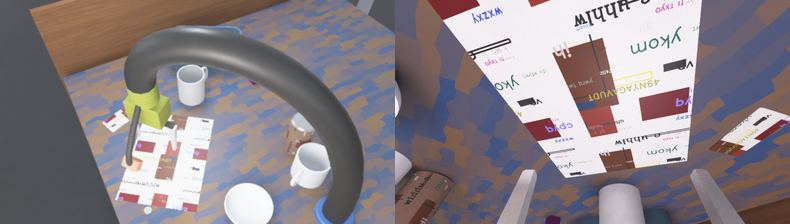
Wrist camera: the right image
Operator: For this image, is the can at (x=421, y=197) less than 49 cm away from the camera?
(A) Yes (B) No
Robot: A
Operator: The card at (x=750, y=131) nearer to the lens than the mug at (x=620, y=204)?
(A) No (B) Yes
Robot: B
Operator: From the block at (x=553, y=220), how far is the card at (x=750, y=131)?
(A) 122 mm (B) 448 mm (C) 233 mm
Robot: B
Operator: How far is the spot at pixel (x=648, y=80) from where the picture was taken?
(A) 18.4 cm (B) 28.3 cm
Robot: A
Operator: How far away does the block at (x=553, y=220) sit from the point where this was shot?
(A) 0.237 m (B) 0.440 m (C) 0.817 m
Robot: B
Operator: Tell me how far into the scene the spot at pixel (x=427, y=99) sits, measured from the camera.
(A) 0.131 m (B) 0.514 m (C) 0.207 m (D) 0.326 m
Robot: C
